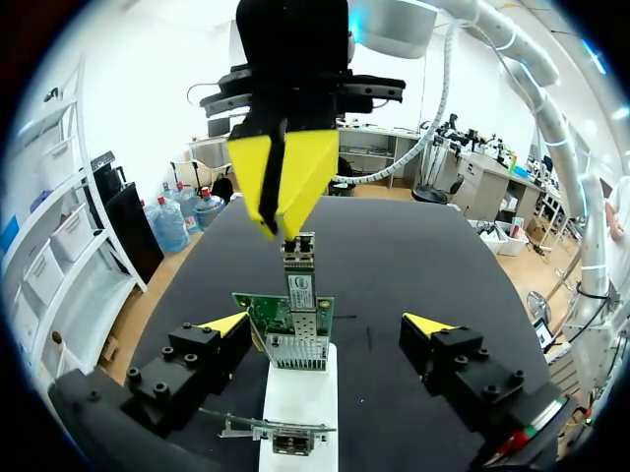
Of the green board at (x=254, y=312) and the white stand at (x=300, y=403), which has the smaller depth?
The green board.
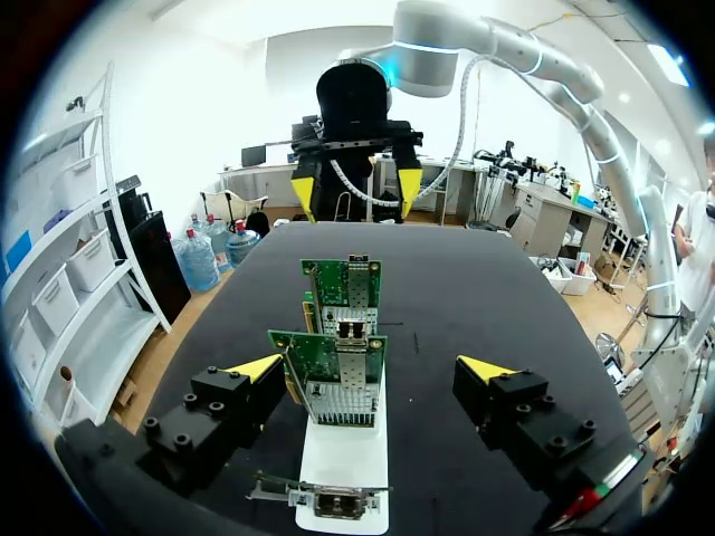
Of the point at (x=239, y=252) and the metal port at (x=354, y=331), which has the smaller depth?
The metal port at (x=354, y=331).
